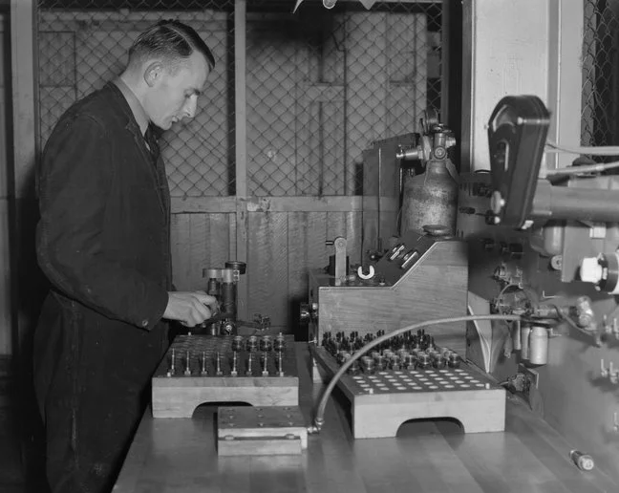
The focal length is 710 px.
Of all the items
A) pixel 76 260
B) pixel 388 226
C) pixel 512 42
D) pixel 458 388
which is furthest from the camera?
pixel 388 226

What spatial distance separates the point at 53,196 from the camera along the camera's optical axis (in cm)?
148

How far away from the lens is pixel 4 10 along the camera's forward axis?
149 inches

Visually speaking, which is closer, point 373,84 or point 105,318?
point 105,318

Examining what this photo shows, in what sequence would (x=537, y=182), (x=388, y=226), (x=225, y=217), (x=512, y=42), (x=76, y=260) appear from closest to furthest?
1. (x=537, y=182)
2. (x=76, y=260)
3. (x=512, y=42)
4. (x=388, y=226)
5. (x=225, y=217)

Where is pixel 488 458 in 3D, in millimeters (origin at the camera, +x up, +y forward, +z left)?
(-324, 1088, -274)

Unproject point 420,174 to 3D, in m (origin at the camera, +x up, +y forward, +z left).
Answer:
(0.21, 2.04, -0.32)

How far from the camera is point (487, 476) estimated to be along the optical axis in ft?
3.35

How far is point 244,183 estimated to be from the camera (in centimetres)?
371

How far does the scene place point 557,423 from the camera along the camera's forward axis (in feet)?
4.46

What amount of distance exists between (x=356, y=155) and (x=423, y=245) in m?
2.47

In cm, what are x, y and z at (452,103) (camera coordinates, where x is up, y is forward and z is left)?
(78, 390, -78)

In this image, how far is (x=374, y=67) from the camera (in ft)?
13.9

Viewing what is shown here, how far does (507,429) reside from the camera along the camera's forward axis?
121cm

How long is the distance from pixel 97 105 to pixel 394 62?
2.92 metres

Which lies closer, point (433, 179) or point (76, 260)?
point (76, 260)

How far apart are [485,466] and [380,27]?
356 cm

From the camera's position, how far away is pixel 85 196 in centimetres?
149

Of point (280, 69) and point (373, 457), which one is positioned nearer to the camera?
point (373, 457)

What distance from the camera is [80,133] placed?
153 centimetres

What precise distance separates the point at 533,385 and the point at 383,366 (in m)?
0.38

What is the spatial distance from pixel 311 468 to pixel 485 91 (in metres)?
1.26

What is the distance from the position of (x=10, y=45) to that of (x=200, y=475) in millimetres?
3451
